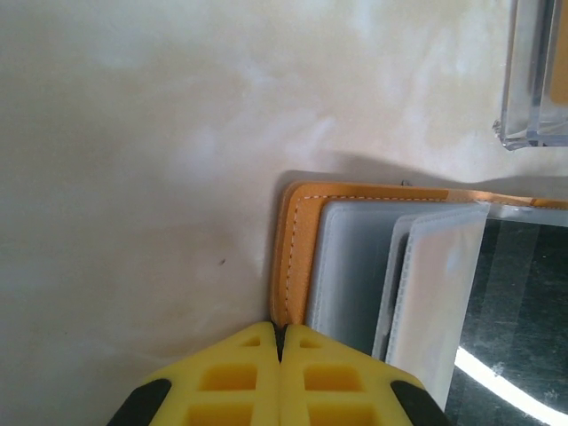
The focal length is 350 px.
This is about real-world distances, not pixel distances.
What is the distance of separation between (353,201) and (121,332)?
6.3cm

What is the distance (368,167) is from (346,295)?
0.118 feet

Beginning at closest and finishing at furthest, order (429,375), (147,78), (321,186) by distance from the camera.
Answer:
(147,78) < (321,186) < (429,375)

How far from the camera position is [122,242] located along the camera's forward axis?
0.072 meters

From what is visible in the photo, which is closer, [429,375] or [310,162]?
[310,162]

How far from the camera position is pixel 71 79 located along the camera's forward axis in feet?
0.200

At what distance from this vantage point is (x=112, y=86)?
0.210 ft

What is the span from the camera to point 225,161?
0.078 metres

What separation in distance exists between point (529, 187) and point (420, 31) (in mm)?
89

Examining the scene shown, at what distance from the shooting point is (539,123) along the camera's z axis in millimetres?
119

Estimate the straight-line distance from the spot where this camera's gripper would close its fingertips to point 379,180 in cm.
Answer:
5.4

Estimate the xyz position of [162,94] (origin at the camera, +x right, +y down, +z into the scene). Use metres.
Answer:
(-0.023, -0.024, 0.069)

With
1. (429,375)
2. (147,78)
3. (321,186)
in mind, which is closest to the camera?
(147,78)

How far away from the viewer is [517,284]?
133mm

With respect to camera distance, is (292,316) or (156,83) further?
(292,316)

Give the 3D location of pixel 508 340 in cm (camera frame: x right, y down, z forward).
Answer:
(9.2, 5.0, 13.8)

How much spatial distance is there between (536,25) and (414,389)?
0.124 meters

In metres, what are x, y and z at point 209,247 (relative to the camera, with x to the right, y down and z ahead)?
(-0.016, 0.007, 0.081)

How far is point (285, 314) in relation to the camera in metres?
0.090

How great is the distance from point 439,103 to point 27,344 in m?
0.121

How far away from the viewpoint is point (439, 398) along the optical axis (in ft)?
0.437

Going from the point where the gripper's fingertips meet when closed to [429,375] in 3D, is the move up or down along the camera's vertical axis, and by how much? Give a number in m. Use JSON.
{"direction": "down", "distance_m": 0.023}

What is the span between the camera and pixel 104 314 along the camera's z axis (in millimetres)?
73

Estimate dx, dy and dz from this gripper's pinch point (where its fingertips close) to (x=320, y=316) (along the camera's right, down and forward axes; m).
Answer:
(0.010, -0.008, -0.002)

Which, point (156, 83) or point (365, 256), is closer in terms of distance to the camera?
point (156, 83)

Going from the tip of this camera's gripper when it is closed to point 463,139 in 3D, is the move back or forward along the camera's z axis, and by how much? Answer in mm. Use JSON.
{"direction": "forward", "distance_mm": 22}
